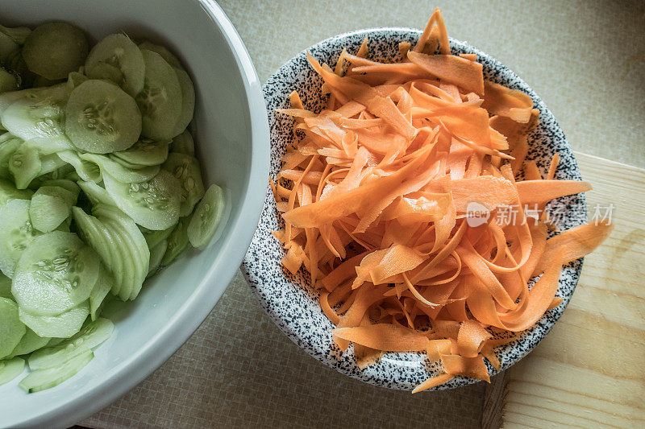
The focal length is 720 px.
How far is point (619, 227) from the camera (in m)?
0.493
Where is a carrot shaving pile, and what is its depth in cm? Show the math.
Pixel: (419, 209)
Opposite edges: (364, 42), (487, 380)
Span in the image = √((487 - 364)² + (380 - 42)²) = 360 px
Real span ≈ 21.7 cm
Distance from the camera = focal length × real span / span in the image = 720 × 21.7 / 360 = 43.4 cm
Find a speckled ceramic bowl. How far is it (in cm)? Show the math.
Pixel: (305, 299)
Opposite edges: (343, 371), (418, 30)
Span in the image = √((418 - 343)² + (371 - 30)²) = 349 px
Real span ≈ 20.8 cm
Distance from the camera = focal length × real span / span in the image = 720 × 20.8 / 349 = 42.9 cm
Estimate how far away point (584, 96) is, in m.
0.561
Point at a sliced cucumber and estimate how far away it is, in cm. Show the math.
Pixel: (130, 245)
Opposite edges: (112, 206), (140, 289)
Span in the image = √((140 - 112)² + (289 - 206)²) = 88 px
Real span ≈ 4.2 cm
Distance from the camera = focal length × real span / span in the image = 720 × 4.2 / 88 = 34.4 cm
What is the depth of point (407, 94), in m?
0.444
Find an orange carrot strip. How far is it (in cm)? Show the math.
Pixel: (384, 337)
Opposite edges: (333, 332), (427, 342)
Span in the image = √((427 - 333)² + (342 - 332)²) = 95 px
Real span ≈ 5.6 cm
Distance from the camera = focal length × real span / span in the image = 720 × 5.6 / 95 = 42.4 cm
